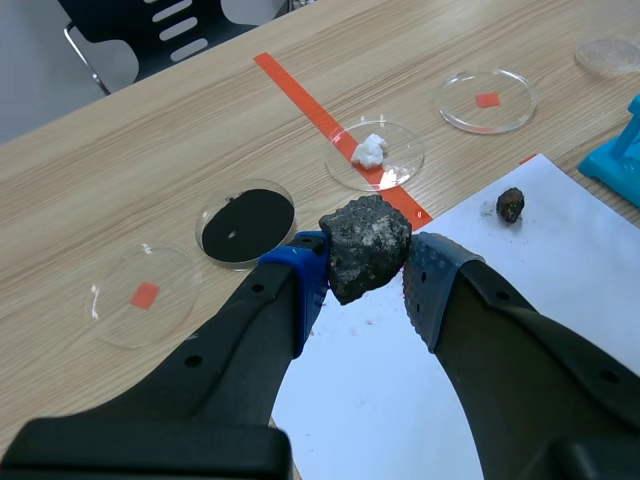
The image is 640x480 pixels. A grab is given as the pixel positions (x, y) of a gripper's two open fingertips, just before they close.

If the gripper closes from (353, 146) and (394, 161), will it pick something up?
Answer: Yes

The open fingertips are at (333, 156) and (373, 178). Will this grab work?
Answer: No

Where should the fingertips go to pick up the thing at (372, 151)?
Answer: [[351, 146], [393, 166]]

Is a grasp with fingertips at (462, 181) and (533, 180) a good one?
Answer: No

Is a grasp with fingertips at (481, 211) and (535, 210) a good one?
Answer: Yes

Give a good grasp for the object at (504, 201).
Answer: [[484, 216], [532, 205]]

